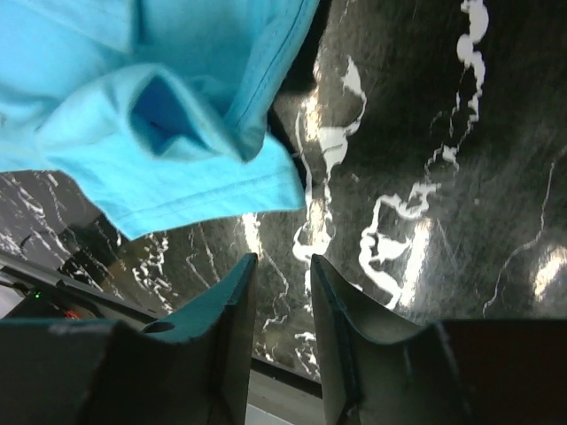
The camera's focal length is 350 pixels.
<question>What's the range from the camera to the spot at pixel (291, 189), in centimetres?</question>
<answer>16.5 cm</answer>
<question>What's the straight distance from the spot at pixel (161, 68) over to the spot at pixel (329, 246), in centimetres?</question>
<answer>12.4 cm</answer>
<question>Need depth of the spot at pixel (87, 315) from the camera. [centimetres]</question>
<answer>48.6 cm</answer>
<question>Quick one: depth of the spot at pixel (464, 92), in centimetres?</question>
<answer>11.3 cm</answer>
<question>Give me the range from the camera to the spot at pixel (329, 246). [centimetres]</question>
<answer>19.2 cm</answer>
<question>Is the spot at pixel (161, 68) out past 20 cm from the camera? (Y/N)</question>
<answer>N</answer>
